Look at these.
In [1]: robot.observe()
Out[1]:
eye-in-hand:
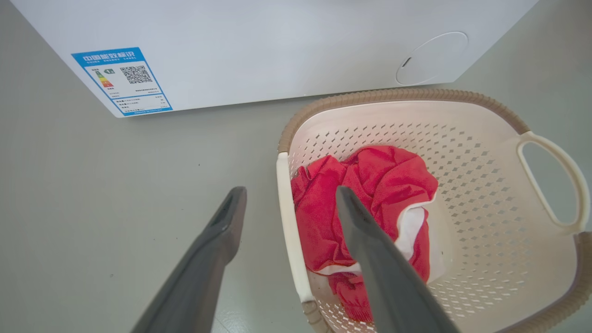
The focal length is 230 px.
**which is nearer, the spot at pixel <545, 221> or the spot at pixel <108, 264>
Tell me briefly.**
The spot at pixel <545, 221> is closer to the camera.

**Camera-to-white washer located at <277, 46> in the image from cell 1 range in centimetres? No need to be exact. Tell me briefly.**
Its depth is about 27 cm.

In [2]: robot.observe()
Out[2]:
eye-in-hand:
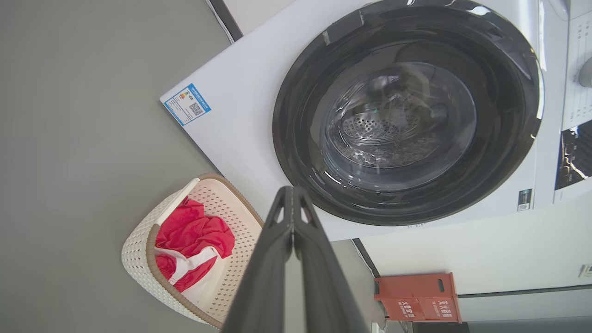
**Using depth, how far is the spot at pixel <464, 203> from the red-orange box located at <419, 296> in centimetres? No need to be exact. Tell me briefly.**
~126 cm

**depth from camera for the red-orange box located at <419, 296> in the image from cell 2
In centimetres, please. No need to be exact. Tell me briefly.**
Approximately 138 cm.

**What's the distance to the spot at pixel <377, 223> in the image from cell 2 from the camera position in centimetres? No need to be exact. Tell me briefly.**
Depth: 58 cm.

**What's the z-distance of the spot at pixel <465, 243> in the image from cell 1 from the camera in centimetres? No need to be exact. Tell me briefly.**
Its depth is about 30 cm.

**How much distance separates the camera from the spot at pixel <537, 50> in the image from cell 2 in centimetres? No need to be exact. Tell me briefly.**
Close to 31 cm.

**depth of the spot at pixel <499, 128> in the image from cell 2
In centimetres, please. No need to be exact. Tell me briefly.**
Roughly 38 cm.

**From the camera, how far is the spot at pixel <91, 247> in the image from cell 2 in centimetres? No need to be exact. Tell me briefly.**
Roughly 37 cm.

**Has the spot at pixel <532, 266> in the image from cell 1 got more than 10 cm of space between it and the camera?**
Yep

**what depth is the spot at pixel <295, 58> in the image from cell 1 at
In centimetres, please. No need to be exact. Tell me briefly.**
Its depth is about 29 cm.

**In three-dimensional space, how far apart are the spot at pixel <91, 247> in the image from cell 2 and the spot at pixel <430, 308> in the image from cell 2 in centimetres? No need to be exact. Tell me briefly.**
~180 cm

